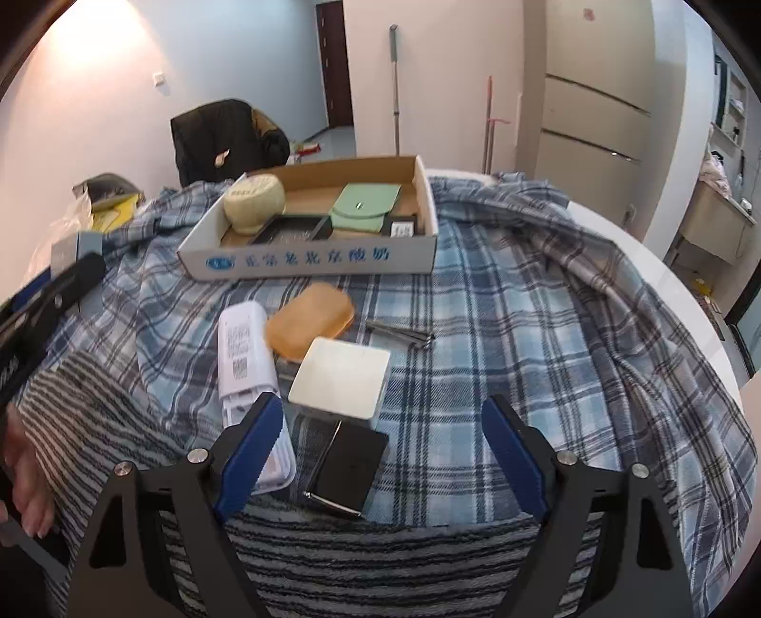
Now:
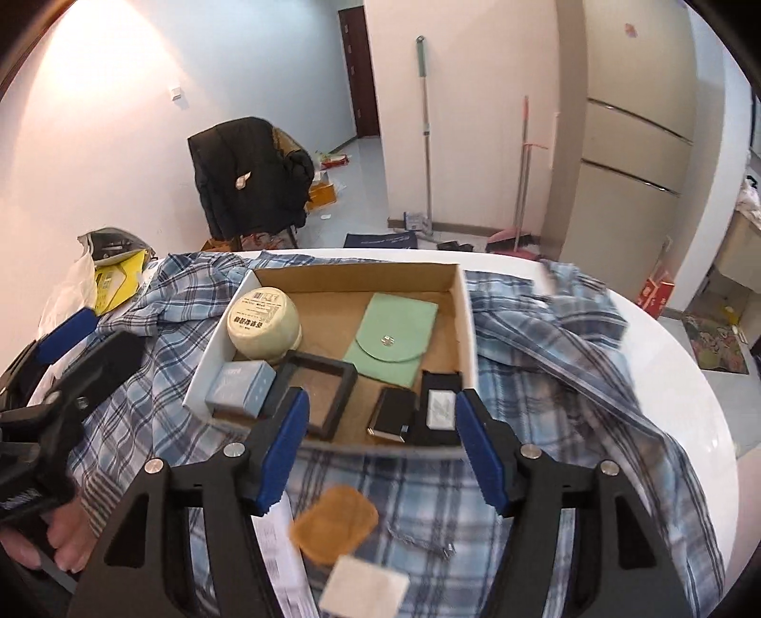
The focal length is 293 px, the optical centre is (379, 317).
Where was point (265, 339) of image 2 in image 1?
[257, 200]
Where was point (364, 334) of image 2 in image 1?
[340, 204]
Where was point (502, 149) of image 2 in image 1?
[469, 127]
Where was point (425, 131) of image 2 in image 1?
[395, 112]
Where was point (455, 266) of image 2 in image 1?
[415, 158]
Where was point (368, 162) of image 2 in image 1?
[340, 149]
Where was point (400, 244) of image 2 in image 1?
hidden
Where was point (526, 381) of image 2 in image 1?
[481, 229]
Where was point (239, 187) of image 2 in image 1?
[218, 164]
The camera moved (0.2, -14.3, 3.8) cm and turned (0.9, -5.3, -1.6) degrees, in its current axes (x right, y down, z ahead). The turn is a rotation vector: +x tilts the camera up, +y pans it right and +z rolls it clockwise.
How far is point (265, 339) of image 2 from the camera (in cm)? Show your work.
Same point in image 1: (257, 200)
Lens distortion: too large to triangulate
Depth by eye ≈ 25.0 cm
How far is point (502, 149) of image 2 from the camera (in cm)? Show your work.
Same point in image 1: (469, 127)
Lens distortion: too large to triangulate
Depth by eye ≈ 123.8 cm
